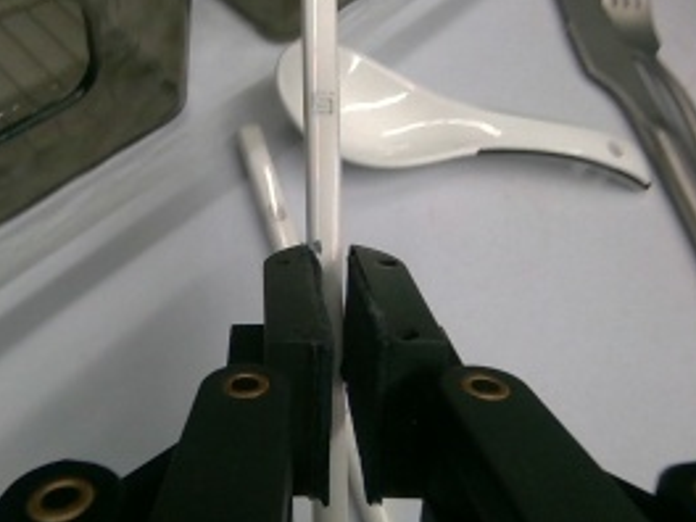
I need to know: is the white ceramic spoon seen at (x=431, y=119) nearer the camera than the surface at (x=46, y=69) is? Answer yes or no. no
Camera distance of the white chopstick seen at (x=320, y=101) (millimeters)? around 108 millimeters
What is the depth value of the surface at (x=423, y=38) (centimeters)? around 22.0 centimeters
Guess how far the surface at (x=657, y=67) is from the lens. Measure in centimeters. around 24.1 centimeters
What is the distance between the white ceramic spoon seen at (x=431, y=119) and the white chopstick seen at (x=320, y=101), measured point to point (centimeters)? around 9.0 centimeters
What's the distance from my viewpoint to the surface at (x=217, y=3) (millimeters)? around 203 millimeters
